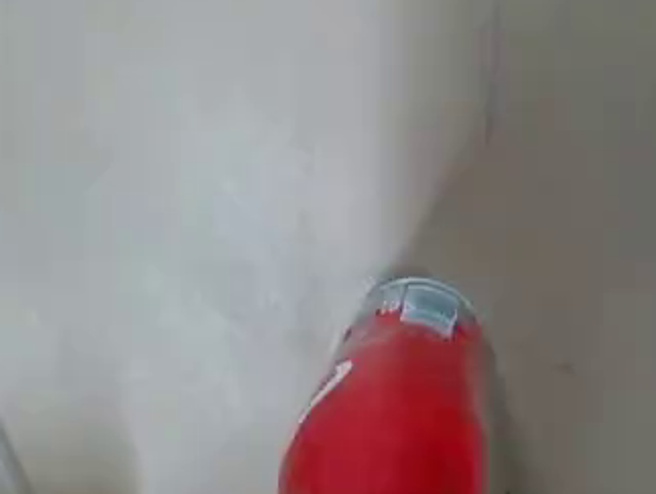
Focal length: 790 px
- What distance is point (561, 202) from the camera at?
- about 277 mm
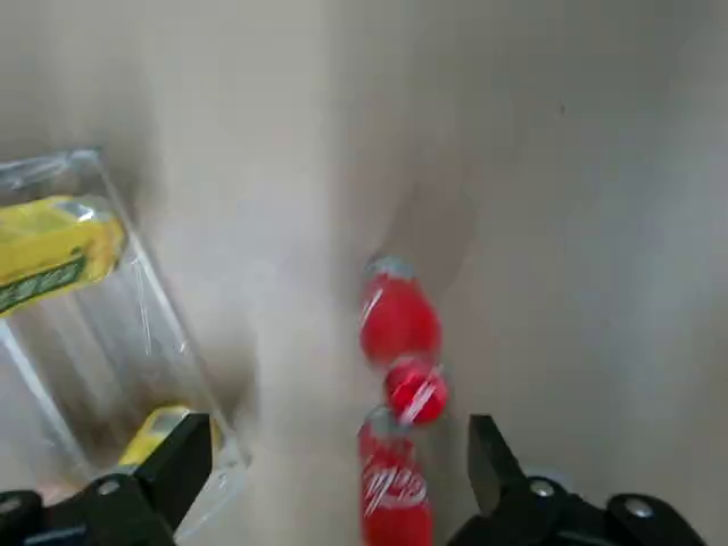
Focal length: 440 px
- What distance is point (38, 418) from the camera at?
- about 404 mm
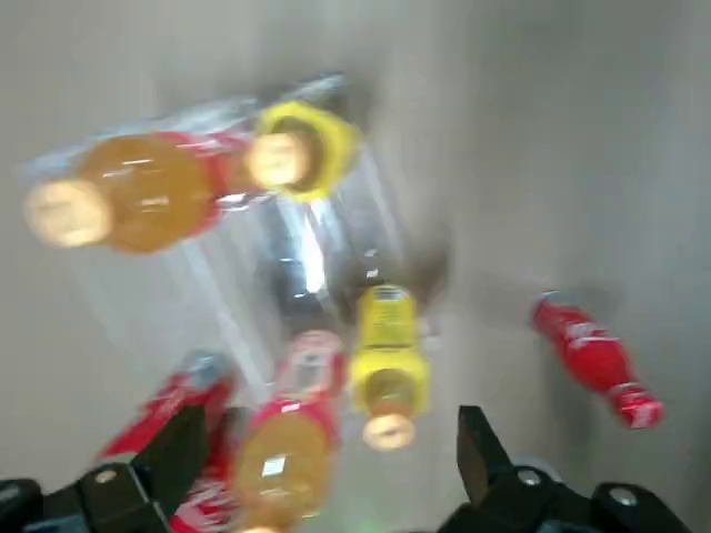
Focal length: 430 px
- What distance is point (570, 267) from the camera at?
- about 473 mm
